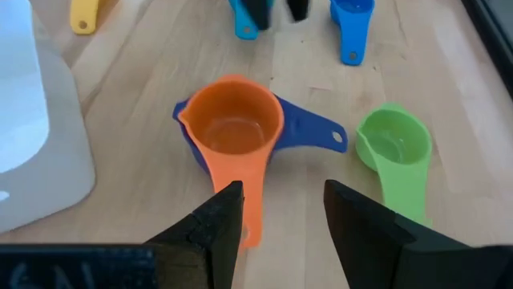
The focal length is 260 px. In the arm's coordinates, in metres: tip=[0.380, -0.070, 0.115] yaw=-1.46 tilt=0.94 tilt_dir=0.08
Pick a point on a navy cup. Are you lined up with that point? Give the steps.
Navy cup: at (309, 128)
Going straight down, the gripper lands at: (262, 252)
Gap right in the image ≈ 0.036 m
Gap up in the image ≈ 0.092 m
Image right, in the arm's axes = (cos(yaw), sin(yaw)) = (cos(-1.46), sin(-1.46)) = (0.111, -0.994)
Image up, in the arm's axes = (-sin(yaw), cos(yaw)) = (0.994, 0.111)
Move = gap right × image right + gap up × image up = 0.036 × (0.111, -0.994) + 0.092 × (0.994, 0.111) = (0.095, -0.026) m
New position = tip + move = (0.380, -0.070) + (0.095, -0.026) = (0.475, -0.096) m
Distance to move = √(0.095² + (-0.026)²) = 0.098 m
Lined up (within 0.02 m)? 0.098 ≥ 0.02, so no
